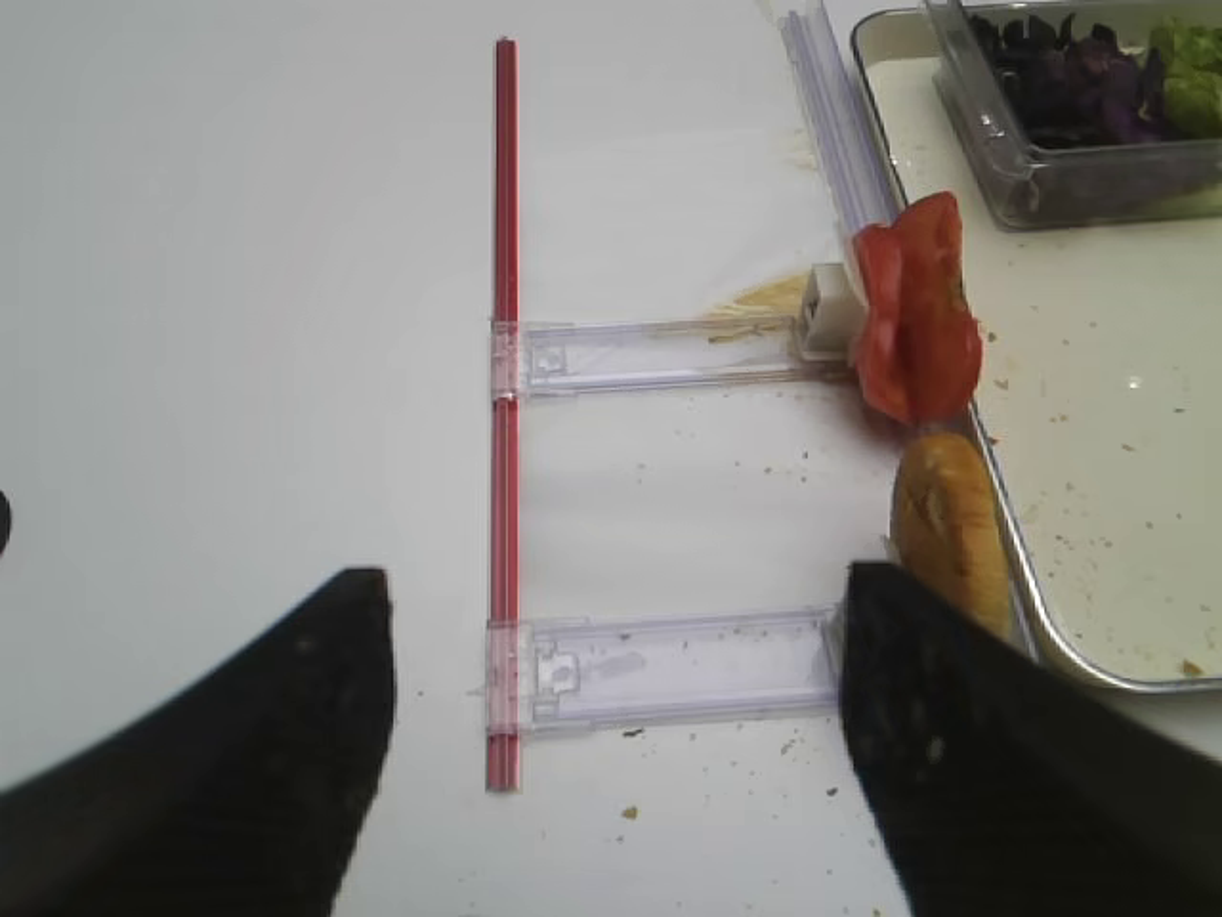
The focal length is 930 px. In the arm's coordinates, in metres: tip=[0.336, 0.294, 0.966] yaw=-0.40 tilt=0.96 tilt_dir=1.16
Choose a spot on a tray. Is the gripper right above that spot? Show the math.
Tray: at (1100, 319)
Spot straight below the gripper: (598, 875)
Offset right in the image ≈ 0.220 m
Offset up in the image ≈ 0.218 m
Image right, in the arm's axes = (cos(yaw), sin(yaw)) = (cos(-0.40), sin(-0.40)) = (0.921, -0.389)
Image up, in the arm's axes = (-sin(yaw), cos(yaw)) = (0.389, 0.921)
Move = offset right × image right + offset up × image up = 0.220 × (0.921, -0.389) + 0.218 × (0.389, 0.921) = (0.287, 0.115) m
New position = tip + move = (0.336, 0.294) + (0.287, 0.115) = (0.623, 0.409) m
Length of the move = √(0.287² + 0.115²) = 0.309 m
Lined up (within 0.02 m)? 0.309 ≥ 0.02, so no
